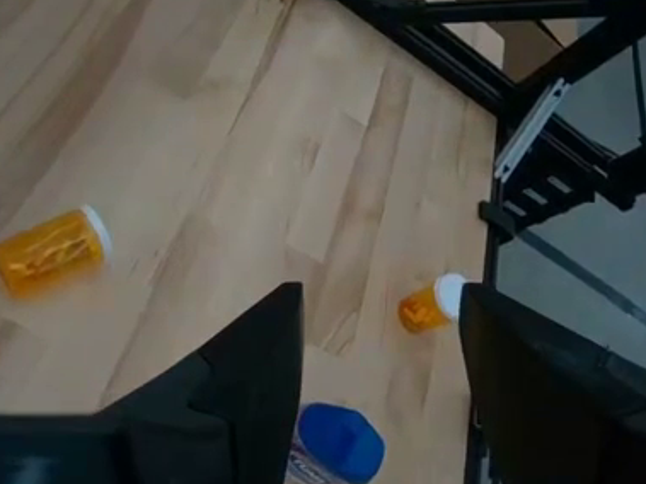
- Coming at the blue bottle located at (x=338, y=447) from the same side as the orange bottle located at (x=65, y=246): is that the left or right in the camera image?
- left
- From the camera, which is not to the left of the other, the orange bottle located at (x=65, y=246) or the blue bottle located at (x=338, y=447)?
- the blue bottle
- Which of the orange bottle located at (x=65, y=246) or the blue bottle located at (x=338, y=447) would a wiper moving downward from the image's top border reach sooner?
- the orange bottle
